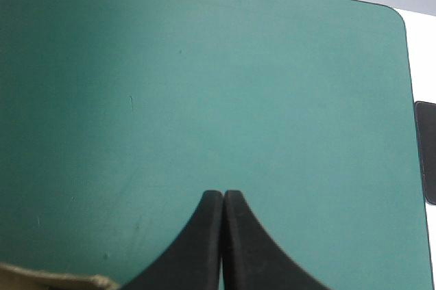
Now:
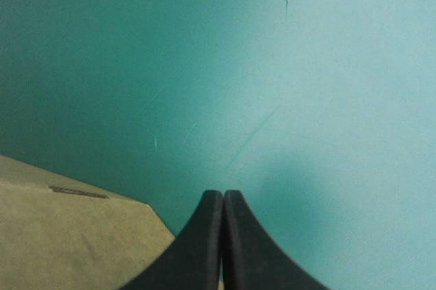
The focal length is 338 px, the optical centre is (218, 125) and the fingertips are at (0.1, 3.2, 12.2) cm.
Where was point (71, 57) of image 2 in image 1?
out of view
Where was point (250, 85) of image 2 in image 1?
[113, 157]
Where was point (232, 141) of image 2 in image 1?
[105, 202]
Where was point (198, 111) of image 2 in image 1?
[74, 187]
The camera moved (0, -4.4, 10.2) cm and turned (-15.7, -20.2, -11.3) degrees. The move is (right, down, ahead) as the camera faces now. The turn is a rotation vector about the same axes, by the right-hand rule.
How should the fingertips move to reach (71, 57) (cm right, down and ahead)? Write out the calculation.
In image 1: out of view, so can't triangulate
Depth ~ 30.6 cm
Right of the camera = (x - centre x) * depth / focal length = (71 - 218) * 30.6 / 338 = -13.3 cm
Down from the camera = (y - centre y) * depth / focal length = (57 - 125) * 30.6 / 338 = -6.2 cm
From the fingertips = (right, down, depth) - fingertips = (-13.3, -6.2, 30.6) - (0.1, 3.2, 12.2) = (-13.4, -9.4, 18.4) cm
Between the fingers? no
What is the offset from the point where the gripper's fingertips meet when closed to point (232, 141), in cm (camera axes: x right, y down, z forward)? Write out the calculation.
In image 1: (105, 202)
Lens distortion: small
Without the rotation = (105, 202) rotated by (15.7, 20.2, 11.3) degrees = (226, 96)
Disparity in y = 96 - 141 = -45 px
Pixels from centre = 96 - 125 = -29 px
Depth = (focal length * move down - pixels from centre * move ahead) / disparity = (338 * (-4.4) - (-29) * 10.2) / (-45) = (-1487.2 - (-295.8)) / (-45) = -1191.4 / (-45) = 26.5 cm
Right of the camera = (x - centre x) * depth / focal length = (232 - 218) * 26.5 / 338 = 1.1 cm
Down from the camera = (y - centre y) * depth / focal length = (141 - 125) * 26.5 / 338 = 1.3 cm
From the fingertips = (right, down, depth) - fingertips = (1.1, 1.3, 26.5) - (0.1, 3.2, 12.2) = (1.0, -1.9, 14.3) cm
Between the fingers? no
